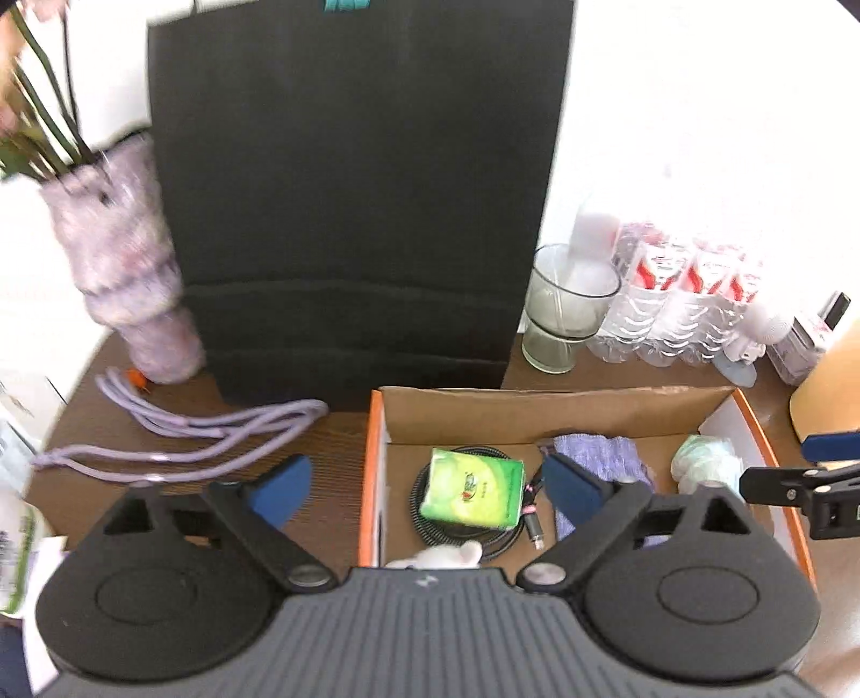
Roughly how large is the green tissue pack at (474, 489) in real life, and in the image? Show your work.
Physical size ≈ 6.5 cm
Edges: (428, 483), (522, 497)
Apparent size = sqrt((522 - 428)^2 + (497 - 483)^2) = 95 px
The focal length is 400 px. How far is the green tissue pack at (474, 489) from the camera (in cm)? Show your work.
Distance = focal length * physical size / apparent size = 400 * 6.5 / 95 = 27.4 cm
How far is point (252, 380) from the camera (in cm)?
32.6
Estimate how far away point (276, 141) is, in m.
0.192
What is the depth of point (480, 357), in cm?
30.7
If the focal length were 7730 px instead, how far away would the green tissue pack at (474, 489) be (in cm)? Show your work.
Distance = focal length * physical size / apparent size = 7730 * 6.5 / 95 = 528.9 cm
